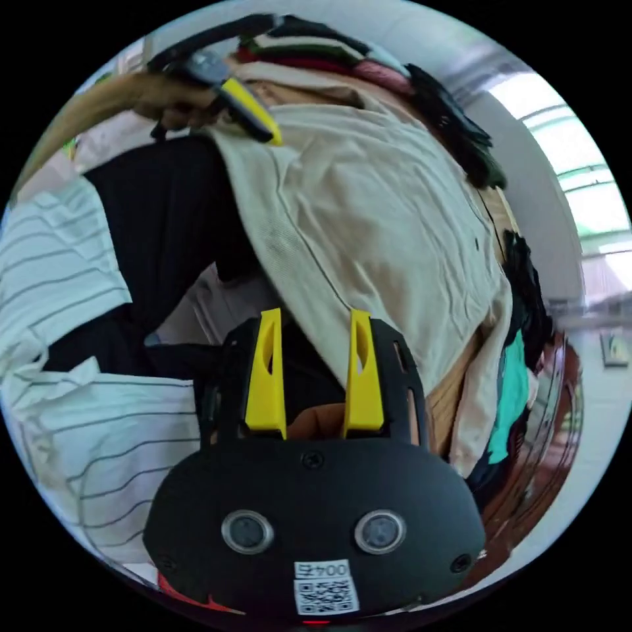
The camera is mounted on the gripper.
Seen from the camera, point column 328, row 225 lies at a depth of 24.7 cm.
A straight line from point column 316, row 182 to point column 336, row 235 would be 9.7 cm long.
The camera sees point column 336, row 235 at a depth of 24.8 cm.
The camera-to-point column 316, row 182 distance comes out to 24.1 cm.
